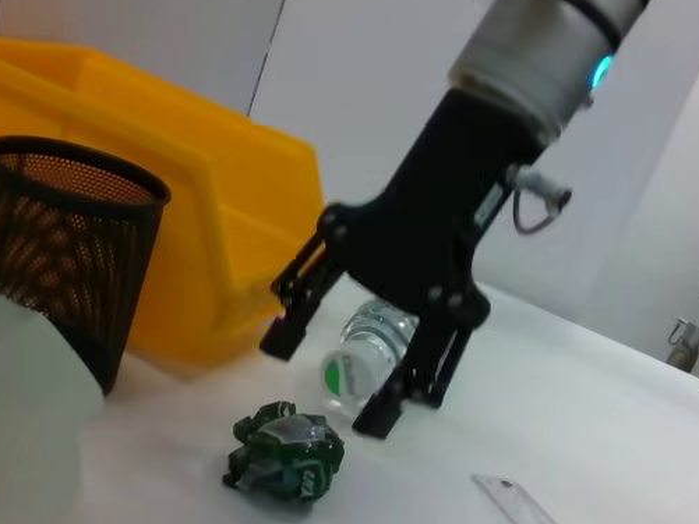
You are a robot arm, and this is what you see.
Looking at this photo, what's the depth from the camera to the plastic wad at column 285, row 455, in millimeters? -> 368 millimeters.
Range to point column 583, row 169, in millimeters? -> Roughly 830 millimeters from the viewpoint.
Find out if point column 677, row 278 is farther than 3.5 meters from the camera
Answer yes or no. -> no
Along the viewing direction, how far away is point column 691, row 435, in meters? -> It's about 0.656 meters away.
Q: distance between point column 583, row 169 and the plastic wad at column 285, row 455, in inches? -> Around 21.8 inches.
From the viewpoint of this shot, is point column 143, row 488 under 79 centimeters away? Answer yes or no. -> yes
